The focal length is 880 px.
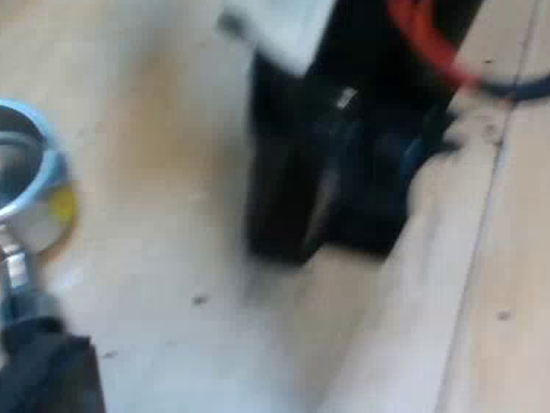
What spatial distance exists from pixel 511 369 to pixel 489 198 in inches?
3.01

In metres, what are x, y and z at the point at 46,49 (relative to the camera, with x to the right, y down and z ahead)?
(-0.104, -0.072, 0.413)

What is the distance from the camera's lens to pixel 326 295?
1.162ft

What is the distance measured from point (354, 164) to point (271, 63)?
0.045m

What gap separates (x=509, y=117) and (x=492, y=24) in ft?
0.181

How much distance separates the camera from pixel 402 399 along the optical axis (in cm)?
33.3

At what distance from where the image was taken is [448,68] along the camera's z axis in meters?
0.226

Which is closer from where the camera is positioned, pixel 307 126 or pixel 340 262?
pixel 307 126

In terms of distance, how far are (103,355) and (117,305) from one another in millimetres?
20

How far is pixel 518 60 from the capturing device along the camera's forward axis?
1.358ft

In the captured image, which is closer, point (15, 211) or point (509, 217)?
point (15, 211)

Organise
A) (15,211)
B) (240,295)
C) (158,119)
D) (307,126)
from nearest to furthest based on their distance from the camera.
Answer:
1. (307,126)
2. (15,211)
3. (240,295)
4. (158,119)

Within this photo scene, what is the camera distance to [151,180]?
37.9 centimetres

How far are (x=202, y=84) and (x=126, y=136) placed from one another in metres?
0.043

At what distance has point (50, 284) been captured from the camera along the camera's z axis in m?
0.356

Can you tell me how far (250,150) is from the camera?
38.8 cm

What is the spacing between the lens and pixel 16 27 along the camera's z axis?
41.8 cm

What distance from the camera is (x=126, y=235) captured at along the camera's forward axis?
0.367 metres

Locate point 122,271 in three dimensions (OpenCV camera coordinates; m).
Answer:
(-0.060, 0.026, 0.359)

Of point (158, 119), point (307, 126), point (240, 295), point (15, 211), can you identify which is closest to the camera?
point (307, 126)

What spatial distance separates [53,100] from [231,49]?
83 mm

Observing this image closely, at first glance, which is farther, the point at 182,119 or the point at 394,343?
the point at 182,119

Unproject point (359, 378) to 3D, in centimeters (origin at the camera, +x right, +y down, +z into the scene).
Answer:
(3.2, 6.5, 33.7)
